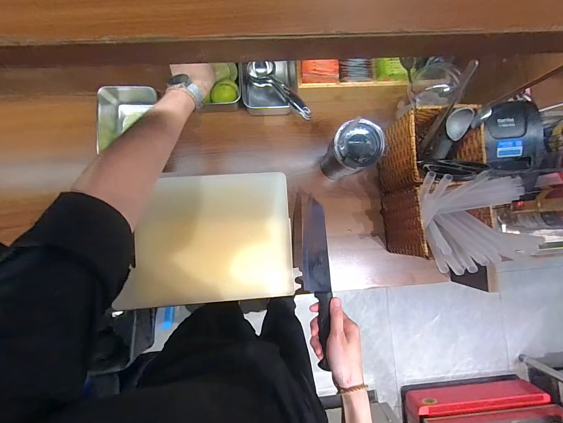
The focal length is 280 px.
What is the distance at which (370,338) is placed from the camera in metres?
1.319

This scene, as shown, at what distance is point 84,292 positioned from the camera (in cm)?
20.9

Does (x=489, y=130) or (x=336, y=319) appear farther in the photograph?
(x=489, y=130)

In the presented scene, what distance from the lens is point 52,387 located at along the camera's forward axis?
16.6cm

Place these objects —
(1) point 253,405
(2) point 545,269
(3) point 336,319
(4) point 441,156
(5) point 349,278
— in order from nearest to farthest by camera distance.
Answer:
1. (1) point 253,405
2. (3) point 336,319
3. (4) point 441,156
4. (5) point 349,278
5. (2) point 545,269

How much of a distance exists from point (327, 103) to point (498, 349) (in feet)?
5.037

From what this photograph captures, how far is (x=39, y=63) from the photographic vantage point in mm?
571

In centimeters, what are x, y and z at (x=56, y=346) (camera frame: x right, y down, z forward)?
(-14.4, 8.7, 17.7)

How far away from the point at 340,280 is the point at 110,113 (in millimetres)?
555

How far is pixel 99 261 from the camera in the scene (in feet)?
0.753

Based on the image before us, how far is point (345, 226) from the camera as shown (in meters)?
0.577

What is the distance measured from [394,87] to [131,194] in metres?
0.510

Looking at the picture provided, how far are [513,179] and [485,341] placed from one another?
4.364 ft

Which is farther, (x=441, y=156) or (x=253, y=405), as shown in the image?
(x=441, y=156)

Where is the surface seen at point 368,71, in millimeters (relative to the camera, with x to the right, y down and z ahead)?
(164, -265, 522)

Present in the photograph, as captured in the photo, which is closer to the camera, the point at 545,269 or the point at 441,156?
the point at 441,156

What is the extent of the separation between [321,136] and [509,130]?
35.2 centimetres

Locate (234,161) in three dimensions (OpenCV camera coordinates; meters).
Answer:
(-0.101, -0.107, 0.595)

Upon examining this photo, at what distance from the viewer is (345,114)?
60.9cm

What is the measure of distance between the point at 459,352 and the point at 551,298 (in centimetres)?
56.9

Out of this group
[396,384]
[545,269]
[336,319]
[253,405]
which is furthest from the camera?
[545,269]

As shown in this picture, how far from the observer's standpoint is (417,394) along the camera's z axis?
128.7cm

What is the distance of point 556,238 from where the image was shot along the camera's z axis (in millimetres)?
701
